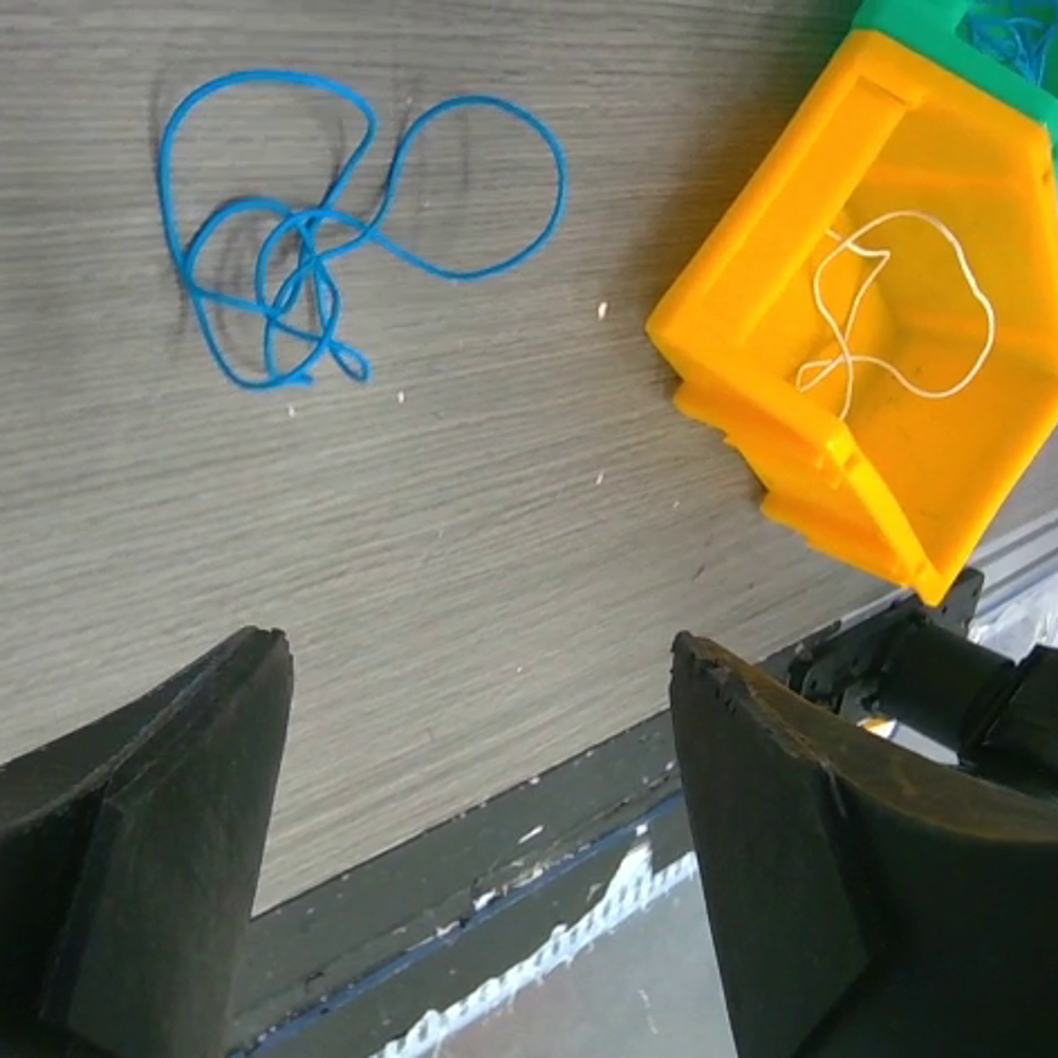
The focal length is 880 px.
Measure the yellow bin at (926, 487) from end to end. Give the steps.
True span ≈ 17.0 cm
Opposite edges: (765, 506), (1020, 115)
Span in the image = √((1020 − 765)² + (506 − 115)²) = 467 px
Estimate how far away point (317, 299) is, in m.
0.226
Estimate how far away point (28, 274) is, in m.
0.187
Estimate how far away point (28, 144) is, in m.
0.178
